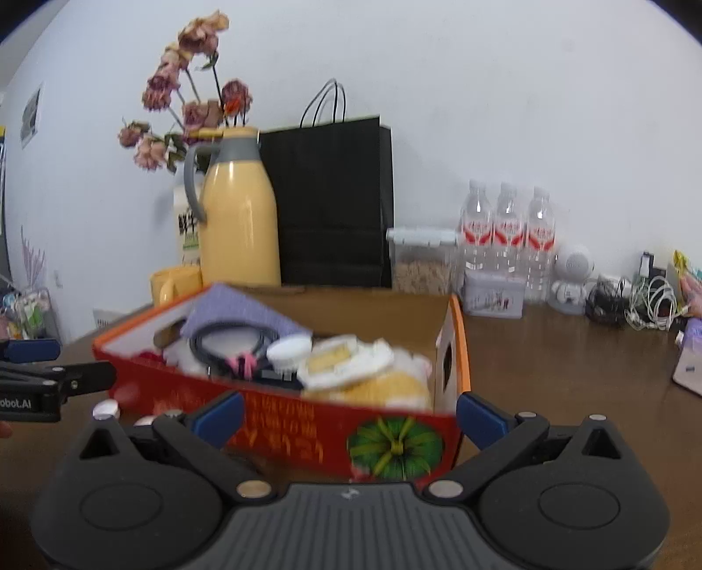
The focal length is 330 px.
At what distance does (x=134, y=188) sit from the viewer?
80.8cm

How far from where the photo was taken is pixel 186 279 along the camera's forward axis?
1.616ft

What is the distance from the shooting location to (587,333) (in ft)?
1.413

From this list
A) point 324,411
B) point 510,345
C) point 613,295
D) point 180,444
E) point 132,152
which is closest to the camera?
point 180,444

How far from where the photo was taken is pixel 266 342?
0.311 meters

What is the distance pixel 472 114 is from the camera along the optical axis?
518 mm

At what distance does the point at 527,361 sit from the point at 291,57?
2.510ft

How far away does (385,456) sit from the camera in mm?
188

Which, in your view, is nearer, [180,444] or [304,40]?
[180,444]

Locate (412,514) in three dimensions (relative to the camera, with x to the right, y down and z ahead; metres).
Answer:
(0.010, 0.034, 0.048)

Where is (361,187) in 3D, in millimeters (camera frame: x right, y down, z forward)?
(17, -219, 526)

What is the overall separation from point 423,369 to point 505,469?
208 millimetres

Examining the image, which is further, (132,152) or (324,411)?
(132,152)

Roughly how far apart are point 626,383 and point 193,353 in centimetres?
48.4

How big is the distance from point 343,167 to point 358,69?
0.263 meters

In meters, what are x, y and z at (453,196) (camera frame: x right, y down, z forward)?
(0.201, -0.236, 0.589)

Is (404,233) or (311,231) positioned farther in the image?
(311,231)

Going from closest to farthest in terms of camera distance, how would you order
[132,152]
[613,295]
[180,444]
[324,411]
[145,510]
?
1. [145,510]
2. [180,444]
3. [324,411]
4. [613,295]
5. [132,152]

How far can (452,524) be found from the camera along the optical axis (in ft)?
0.147

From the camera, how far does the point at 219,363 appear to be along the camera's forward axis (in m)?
0.260

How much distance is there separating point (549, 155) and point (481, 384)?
0.497 metres

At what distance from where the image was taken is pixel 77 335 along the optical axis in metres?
1.205

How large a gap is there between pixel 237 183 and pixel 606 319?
683 mm
